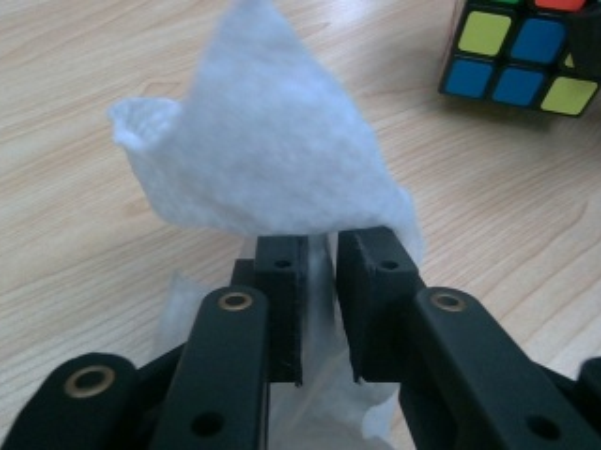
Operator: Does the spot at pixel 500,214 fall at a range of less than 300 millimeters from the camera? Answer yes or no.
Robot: yes
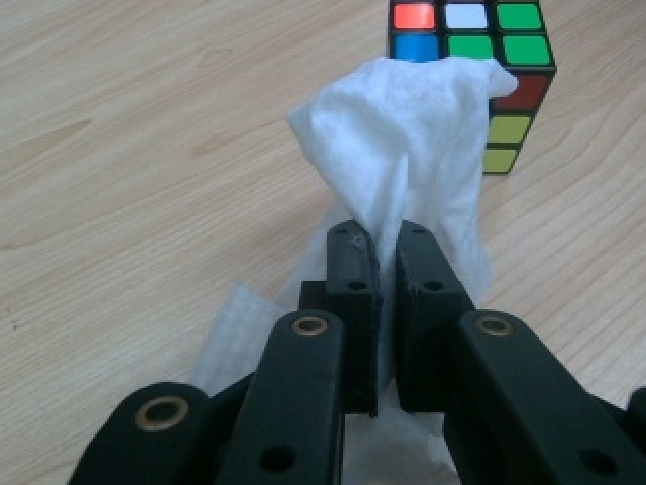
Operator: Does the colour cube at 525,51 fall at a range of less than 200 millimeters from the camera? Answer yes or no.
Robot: yes
